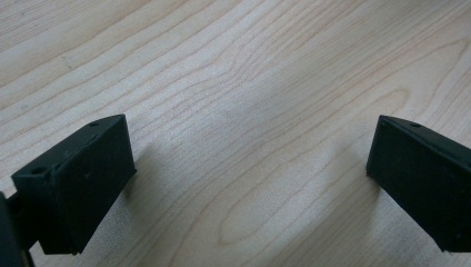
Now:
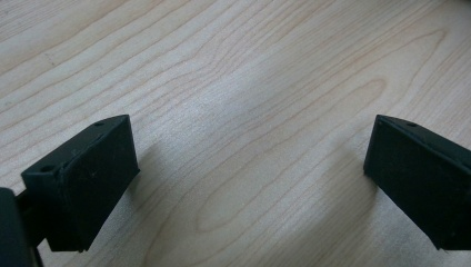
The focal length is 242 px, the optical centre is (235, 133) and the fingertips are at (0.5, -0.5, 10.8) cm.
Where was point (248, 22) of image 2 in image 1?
[268, 28]
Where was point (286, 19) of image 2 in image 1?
[306, 26]
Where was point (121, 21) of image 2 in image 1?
[139, 25]
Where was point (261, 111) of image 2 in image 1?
[284, 120]
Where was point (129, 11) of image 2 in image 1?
[147, 15]
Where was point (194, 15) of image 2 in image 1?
[214, 19]
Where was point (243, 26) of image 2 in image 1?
[264, 32]
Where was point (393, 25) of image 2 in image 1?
[415, 33]
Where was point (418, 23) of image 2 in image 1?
[439, 33]
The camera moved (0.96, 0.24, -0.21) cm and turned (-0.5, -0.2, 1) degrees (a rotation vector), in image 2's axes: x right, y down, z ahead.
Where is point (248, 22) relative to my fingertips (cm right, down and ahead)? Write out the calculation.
Match in image 1: (268, 28)
Lens distortion: small
With the camera's turn undone = (268, 28) rotated by (0.5, 0.2, -1) degrees = (267, 25)
Shift in x = 267 - 248 = 19 px
Pixels from centre = 267 - 235 = 32 px
Depth = (focal length * move right - pixels from centre * move ahead) / shift = (242 * 0.96 - 32 * (-0.21)) / 19 = (232.32 - (-6.72)) / 19 = 239.04 / 19 = 12.6 cm
Right of the camera = (x - centre x) * depth / focal length = (248 - 235) * 12.6 / 242 = 0.7 cm
Down from the camera = (y - centre y) * depth / focal length = (22 - 133) * 12.6 / 242 = -5.8 cm
From the fingertips = (right, down, depth) - fingertips = (0.7, -5.8, 12.6) - (0.5, -0.5, 10.8) = (0.2, -5.3, 1.8) cm
Between the fingers? no
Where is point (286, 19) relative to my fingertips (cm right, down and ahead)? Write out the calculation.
Match in image 1: (306, 26)
Lens distortion: small
With the camera's turn undone = (306, 26) rotated by (0.5, 0.2, -1) degrees = (305, 22)
Shift in x = 305 - 286 = 19 px
Pixels from centre = 305 - 235 = 70 px
Depth = (focal length * move right - pixels from centre * move ahead) / shift = (242 * 0.96 - 70 * (-0.21)) / 19 = (232.32 - (-14.7)) / 19 = 247.02 / 19 = 13.0 cm
Right of the camera = (x - centre x) * depth / focal length = (286 - 235) * 13.0 / 242 = 2.7 cm
Down from the camera = (y - centre y) * depth / focal length = (19 - 133) * 13.0 / 242 = -6.1 cm
From the fingertips = (right, down, depth) - fingertips = (2.7, -6.1, 13.0) - (0.5, -0.5, 10.8) = (2.2, -5.6, 2.2) cm
Between the fingers? no
